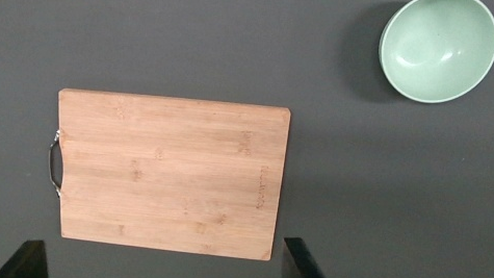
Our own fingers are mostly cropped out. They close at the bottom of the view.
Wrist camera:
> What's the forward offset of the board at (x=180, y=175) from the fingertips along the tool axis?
0.422 metres
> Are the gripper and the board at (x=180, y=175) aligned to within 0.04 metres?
no
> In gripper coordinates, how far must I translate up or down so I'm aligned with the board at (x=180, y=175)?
down: 0.067 metres
